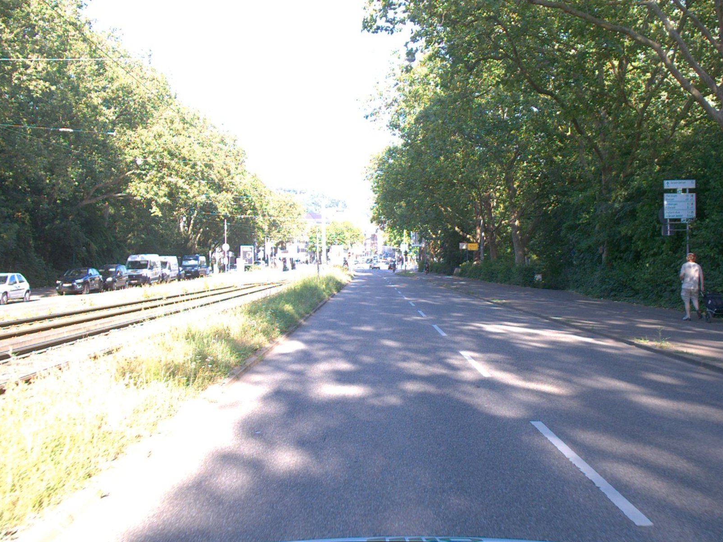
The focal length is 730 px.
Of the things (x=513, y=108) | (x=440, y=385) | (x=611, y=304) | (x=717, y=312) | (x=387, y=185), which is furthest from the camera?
(x=387, y=185)

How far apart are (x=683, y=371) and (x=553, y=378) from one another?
7.52 ft

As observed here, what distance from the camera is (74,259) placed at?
62.3m

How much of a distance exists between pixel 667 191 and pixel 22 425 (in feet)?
71.5

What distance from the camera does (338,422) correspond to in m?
7.04

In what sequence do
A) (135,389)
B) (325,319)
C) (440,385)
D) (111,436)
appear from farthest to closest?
(325,319), (440,385), (135,389), (111,436)

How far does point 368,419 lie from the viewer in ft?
23.8

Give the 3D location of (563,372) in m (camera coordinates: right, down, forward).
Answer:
(2.92, 1.39, 10.44)

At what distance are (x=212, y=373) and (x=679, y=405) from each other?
5466 millimetres

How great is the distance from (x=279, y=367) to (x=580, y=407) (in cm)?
465

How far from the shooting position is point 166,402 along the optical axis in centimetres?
716

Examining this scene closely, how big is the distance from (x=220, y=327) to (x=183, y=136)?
57.8m

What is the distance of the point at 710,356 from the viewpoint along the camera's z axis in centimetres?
1149

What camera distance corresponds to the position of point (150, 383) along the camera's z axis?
7950 millimetres

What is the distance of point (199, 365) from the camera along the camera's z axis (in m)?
8.97

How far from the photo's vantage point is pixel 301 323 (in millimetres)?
18026

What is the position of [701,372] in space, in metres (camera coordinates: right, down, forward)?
(4.97, 1.42, 10.52)

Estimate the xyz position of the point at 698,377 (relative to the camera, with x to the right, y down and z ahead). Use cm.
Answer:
(472, 143, 1006)

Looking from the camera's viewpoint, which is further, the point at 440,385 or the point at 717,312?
the point at 717,312

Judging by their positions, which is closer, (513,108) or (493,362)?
(493,362)

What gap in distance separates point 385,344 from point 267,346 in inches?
91.8

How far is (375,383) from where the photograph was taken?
30.9 ft
